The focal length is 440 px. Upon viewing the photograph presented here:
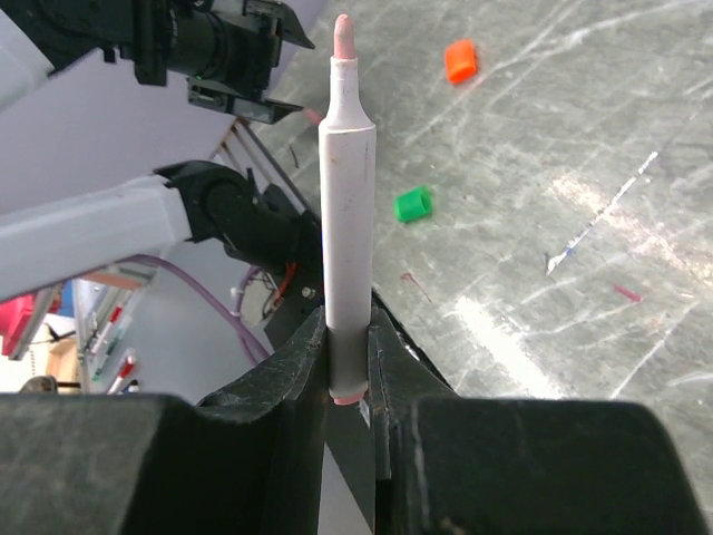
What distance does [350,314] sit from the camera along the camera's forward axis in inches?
4.82

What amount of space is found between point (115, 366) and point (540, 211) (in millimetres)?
718

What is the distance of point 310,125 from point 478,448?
0.558 m

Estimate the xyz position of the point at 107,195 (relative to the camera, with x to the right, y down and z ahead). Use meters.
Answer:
(-0.215, -0.058, 0.362)

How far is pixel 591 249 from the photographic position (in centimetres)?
28.8

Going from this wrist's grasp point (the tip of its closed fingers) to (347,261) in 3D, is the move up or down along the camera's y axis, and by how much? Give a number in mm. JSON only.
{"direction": "up", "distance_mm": 19}

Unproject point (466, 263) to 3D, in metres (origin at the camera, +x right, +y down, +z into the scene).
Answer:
(0.081, -0.001, 0.348)

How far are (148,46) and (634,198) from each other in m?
0.368

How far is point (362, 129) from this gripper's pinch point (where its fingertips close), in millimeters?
72

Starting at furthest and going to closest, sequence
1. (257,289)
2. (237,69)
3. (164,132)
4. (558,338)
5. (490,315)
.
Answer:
(164,132) > (257,289) > (237,69) > (490,315) > (558,338)

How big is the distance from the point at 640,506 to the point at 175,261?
744mm

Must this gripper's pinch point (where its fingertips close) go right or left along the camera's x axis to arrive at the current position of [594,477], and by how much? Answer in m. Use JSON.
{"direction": "right", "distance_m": 0.022}

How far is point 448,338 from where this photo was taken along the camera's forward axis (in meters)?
0.340

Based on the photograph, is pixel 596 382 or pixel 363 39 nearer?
pixel 596 382

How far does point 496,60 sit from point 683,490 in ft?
1.358

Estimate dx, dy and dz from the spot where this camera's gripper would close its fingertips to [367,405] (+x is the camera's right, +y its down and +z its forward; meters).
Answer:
(0.007, 0.100, 0.220)

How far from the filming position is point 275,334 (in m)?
0.472

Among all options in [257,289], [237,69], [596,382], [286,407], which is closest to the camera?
[286,407]

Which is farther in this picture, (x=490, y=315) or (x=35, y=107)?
(x=35, y=107)

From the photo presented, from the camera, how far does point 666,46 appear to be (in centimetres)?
29.1

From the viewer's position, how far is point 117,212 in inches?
13.92

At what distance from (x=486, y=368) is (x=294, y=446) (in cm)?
26.5

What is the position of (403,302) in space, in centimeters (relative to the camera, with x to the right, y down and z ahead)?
(3.4, 3.2, 37.8)

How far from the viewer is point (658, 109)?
28.3 cm

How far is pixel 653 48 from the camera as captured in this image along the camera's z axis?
0.296 m

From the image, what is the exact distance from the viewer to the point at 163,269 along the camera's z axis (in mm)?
722

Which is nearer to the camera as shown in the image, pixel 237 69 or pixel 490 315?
pixel 490 315
